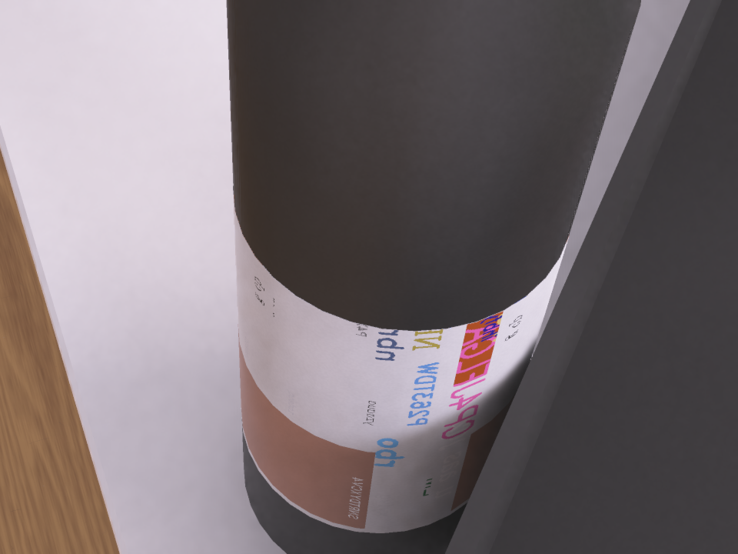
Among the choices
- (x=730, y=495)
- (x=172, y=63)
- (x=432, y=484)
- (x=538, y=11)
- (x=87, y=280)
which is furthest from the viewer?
(x=172, y=63)

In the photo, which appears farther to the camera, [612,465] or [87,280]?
[87,280]

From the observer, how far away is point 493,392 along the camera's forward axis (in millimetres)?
347

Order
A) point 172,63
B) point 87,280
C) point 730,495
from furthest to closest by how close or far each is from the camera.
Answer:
point 172,63, point 87,280, point 730,495

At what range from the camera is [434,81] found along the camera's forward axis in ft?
0.79

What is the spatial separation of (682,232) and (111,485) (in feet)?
0.82

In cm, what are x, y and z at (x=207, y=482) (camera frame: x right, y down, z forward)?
(-5.7, 7.2, 44.8)

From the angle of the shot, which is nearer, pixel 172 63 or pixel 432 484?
pixel 432 484

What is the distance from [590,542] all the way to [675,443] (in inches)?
2.09

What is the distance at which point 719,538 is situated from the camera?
44.5 centimetres

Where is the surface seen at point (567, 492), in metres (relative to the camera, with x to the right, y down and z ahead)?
(0.070, 0.076, 0.451)

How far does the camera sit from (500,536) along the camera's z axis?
17.33 inches

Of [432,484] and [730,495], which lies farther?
[730,495]

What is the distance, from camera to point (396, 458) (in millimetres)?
358

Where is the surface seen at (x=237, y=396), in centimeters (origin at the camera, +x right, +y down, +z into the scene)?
(-4.9, 4.4, 46.9)

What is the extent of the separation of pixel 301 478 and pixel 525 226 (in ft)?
0.44

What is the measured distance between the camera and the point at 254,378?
365 mm

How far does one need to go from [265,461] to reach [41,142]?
0.681ft

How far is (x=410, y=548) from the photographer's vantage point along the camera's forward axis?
41.3 cm

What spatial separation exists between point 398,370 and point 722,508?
0.612 feet

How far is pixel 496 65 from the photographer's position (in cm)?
24.0

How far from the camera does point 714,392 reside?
0.48m

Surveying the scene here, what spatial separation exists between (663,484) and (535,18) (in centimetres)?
26.0
